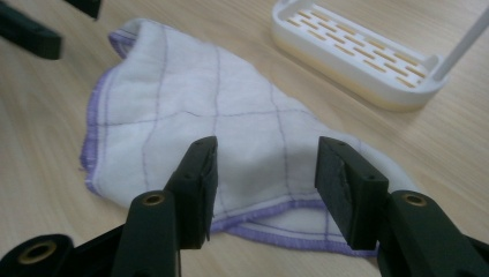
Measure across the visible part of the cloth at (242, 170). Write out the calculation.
Physical size ≈ 11.7 cm
Edge pixels: (218, 232), (276, 87)
Size in the image = sqrt((276 - 218)^2 + (232 - 87)^2) = 156 px
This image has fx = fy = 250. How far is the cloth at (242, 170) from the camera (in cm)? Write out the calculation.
Distance = focal length * physical size / size in the image = 250 * 11.7 / 156 = 18.8 cm
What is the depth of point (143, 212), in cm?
6.2
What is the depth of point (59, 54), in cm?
17.6
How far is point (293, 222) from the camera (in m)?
0.164
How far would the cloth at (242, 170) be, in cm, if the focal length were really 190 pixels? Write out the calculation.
Distance = focal length * physical size / size in the image = 190 * 11.7 / 156 = 14.2 cm
